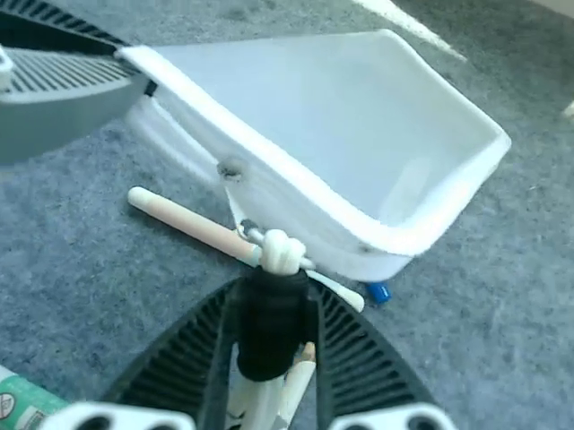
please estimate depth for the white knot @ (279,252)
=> 12.0 centimetres
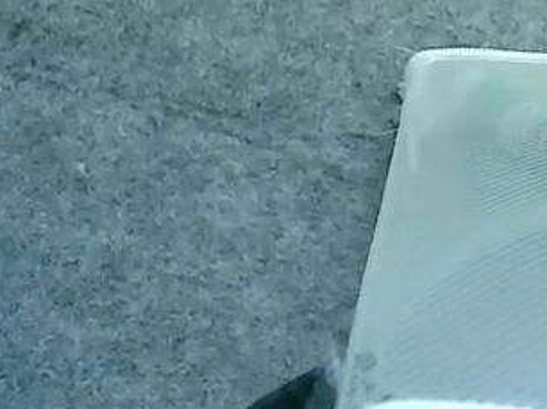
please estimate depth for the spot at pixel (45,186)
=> 28.9 centimetres
